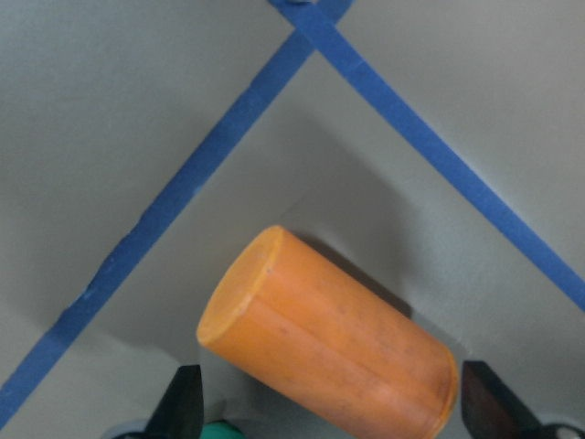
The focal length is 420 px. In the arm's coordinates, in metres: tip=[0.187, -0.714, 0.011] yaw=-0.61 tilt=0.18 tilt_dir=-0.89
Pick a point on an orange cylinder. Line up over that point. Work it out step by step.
Orange cylinder: at (287, 317)
Spot straight below the gripper: (327, 373)
Offset right in the picture ≈ -0.018 m
Offset up in the picture ≈ 0.035 m
Picture right, in the arm's axes = (cos(yaw), sin(yaw)) = (cos(-0.61), sin(-0.61)) = (0.820, -0.573)
Picture up, in the arm's axes = (-sin(yaw), cos(yaw)) = (0.573, 0.820)
Move = offset right × picture right + offset up × picture up = -0.018 × (0.820, -0.573) + 0.035 × (0.573, 0.820) = (0.005, 0.039) m
Goal = tip + move = (0.187, -0.714) + (0.005, 0.039) = (0.192, -0.675) m
Length of the move = √(0.005² + 0.039²) = 0.039 m
Lined up already (within 0.02 m)? 0.039 ≥ 0.02, so no
